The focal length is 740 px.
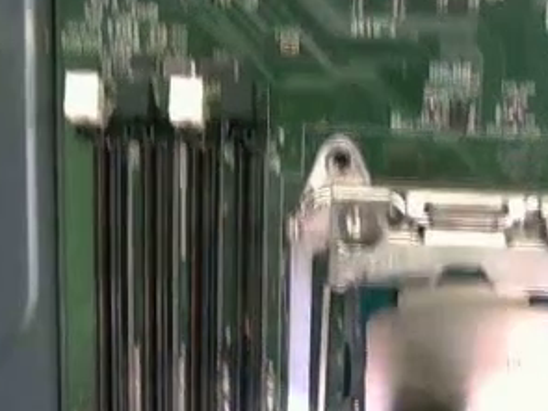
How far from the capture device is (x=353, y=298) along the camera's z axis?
0.164 metres

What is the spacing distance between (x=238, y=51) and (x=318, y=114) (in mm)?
22

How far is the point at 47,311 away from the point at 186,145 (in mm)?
50

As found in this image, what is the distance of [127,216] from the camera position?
170 mm

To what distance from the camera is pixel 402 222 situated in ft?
0.519

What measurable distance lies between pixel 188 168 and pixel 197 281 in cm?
2.6

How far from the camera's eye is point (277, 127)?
164 mm

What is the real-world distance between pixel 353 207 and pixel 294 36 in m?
0.040

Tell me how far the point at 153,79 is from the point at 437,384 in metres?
0.091

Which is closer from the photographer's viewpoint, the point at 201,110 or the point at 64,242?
the point at 201,110

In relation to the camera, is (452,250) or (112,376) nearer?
(452,250)

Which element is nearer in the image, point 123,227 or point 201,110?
point 201,110

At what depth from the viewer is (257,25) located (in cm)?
16.1

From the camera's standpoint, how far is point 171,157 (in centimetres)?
16.5

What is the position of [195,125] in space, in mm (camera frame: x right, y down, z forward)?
(-15, -16, 151)

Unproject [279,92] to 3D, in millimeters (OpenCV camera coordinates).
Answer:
(1, -25, 163)

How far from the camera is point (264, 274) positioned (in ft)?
0.552

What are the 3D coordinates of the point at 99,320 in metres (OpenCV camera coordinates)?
(-0.039, 0.026, 0.176)

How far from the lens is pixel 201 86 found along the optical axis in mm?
147

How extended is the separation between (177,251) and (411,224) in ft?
0.173

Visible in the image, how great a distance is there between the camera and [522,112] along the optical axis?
15.6 centimetres
